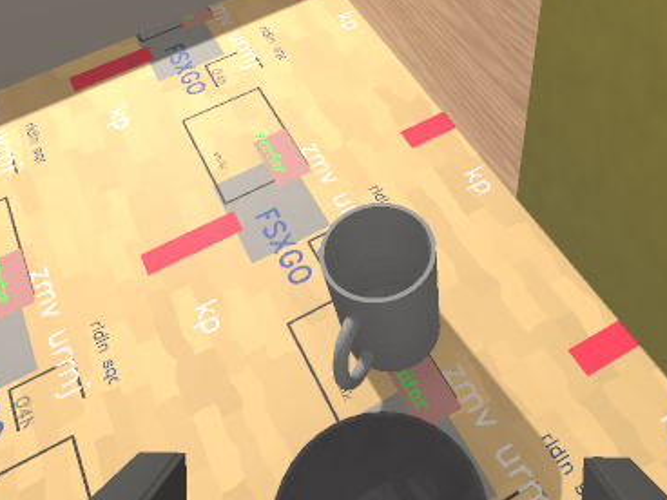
- the mug at <376, 269> depth estimate: 20 inches
- depth reading for the point at <448, 357>: 19 inches
- the point at <303, 267> camera range: 22 inches
- depth to the point at <604, 450>: 17 inches
- dist the point at <448, 357> to the mug at <376, 269>: 3 inches
